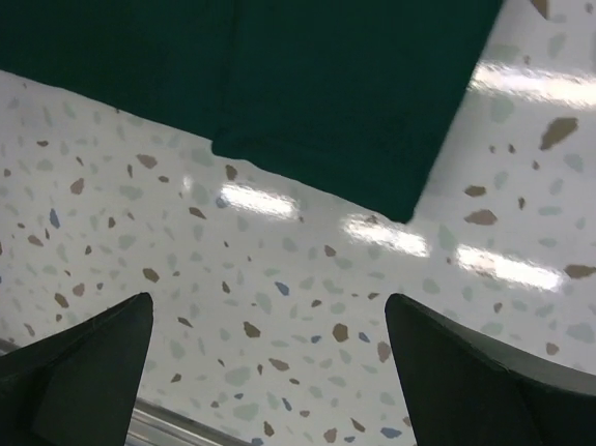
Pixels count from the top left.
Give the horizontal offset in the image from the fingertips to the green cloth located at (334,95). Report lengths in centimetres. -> It's 4.2 cm right.
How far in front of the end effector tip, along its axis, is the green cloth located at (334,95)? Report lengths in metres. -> About 0.171 m along the axis.
